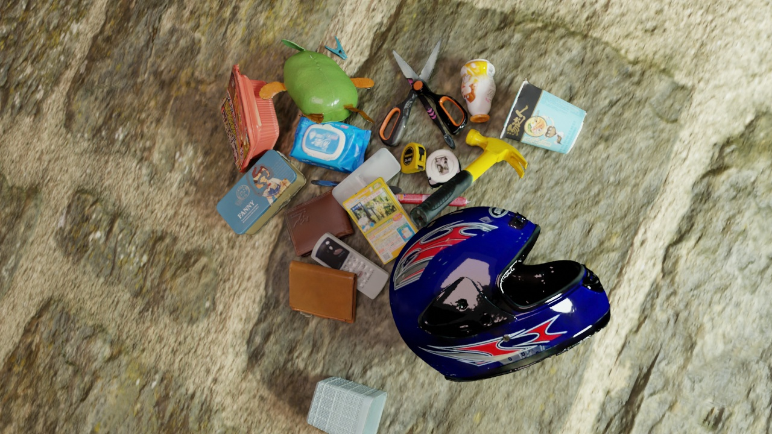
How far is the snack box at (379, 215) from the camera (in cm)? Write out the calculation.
Opposite edges: (356, 192), (399, 254)
True size across the line of sight ≈ 13.8 cm
Size in the image = sqrt((399 - 356)^2 + (254 - 192)^2) = 75 px
Focal length ≈ 550 px
Distance from the camera = focal length * true size / size in the image = 550 * 13.8 / 75 = 101.2 cm
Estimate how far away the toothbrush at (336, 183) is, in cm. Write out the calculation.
Opposite edges: (311, 182), (401, 190)
True size across the line of sight ≈ 17.6 cm
Size in the image = sqrt((401 - 311)^2 + (190 - 182)^2) = 90 px
Distance from the camera = focal length * true size / size in the image = 550 * 17.6 / 90 = 107.6 cm
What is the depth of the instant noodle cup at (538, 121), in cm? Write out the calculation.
Opposite edges: (510, 107), (577, 137)
True size across the line of sight ≈ 12.6 cm
Size in the image = sqrt((577 - 510)^2 + (137 - 107)^2) = 73 px
Distance from the camera = focal length * true size / size in the image = 550 * 12.6 / 73 = 94.9 cm
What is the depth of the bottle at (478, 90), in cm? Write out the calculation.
Opposite edges: (477, 58), (479, 123)
True size across the line of sight ≈ 11.7 cm
Size in the image = sqrt((479 - 477)^2 + (123 - 58)^2) = 65 px
Distance from the camera = focal length * true size / size in the image = 550 * 11.7 / 65 = 99.0 cm
